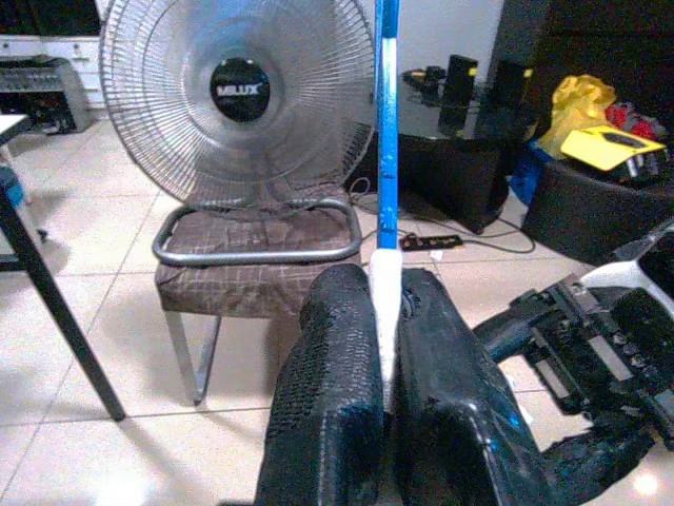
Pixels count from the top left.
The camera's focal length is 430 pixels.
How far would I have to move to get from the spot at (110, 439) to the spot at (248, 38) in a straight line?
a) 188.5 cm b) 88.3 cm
b
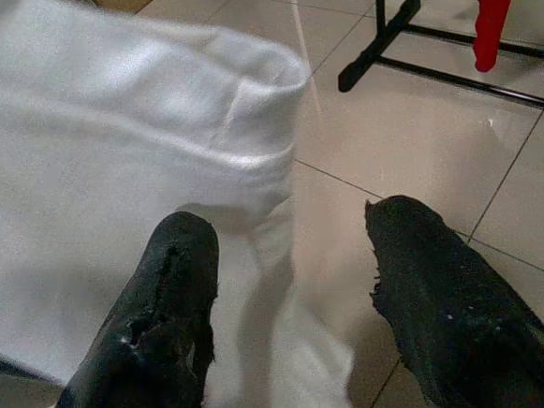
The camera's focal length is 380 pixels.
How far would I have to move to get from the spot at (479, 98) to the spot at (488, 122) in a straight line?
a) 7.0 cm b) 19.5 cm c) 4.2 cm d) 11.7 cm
a
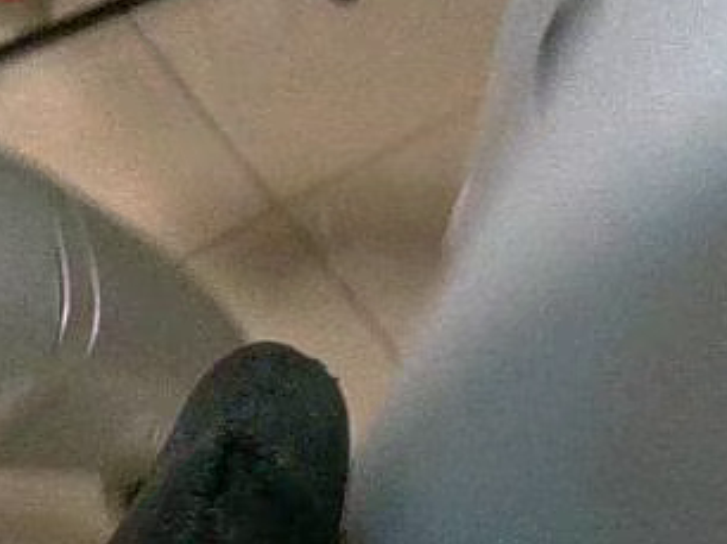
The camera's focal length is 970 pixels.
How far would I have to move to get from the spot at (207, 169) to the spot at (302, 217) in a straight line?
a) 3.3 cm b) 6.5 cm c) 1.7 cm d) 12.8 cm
d
